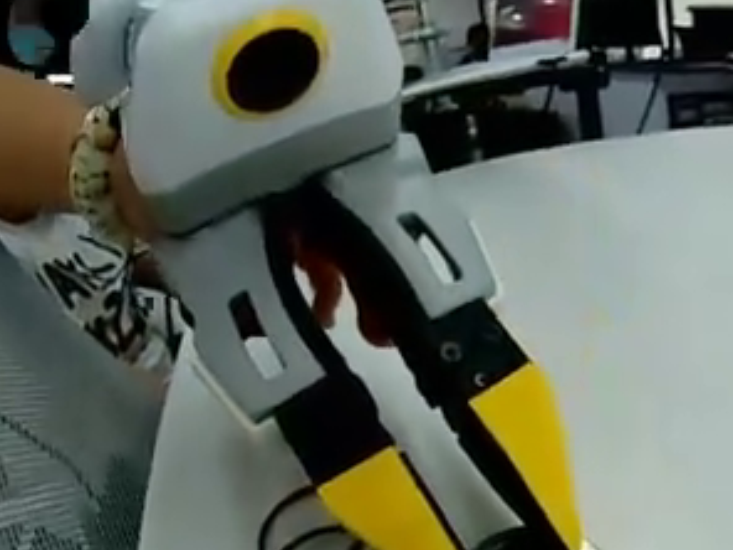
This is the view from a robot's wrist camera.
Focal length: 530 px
> I wonder if point (216, 400) is further away from the camera than point (286, 219). Yes or no?
Yes
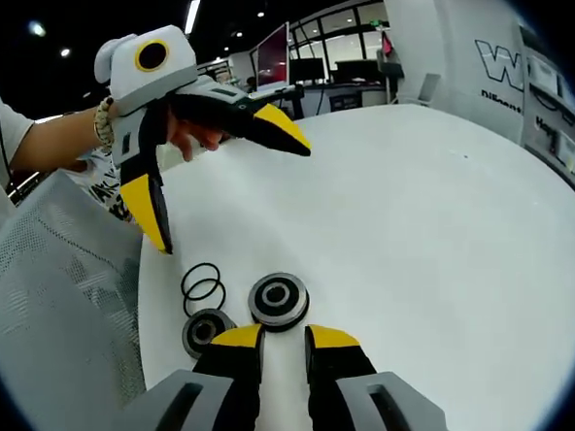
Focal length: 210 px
> I wonder if point (212, 193) is further away from the camera than point (200, 314). Yes or no?
Yes
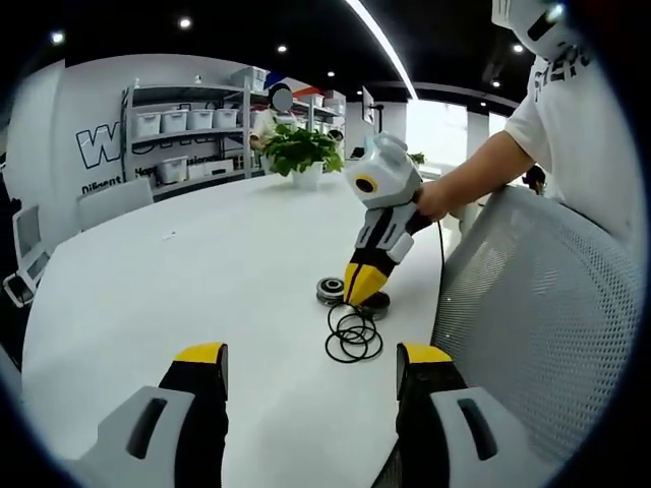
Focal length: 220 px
> I wonder if point (225, 329) is further away from the camera than point (213, 77). Yes or no?
No
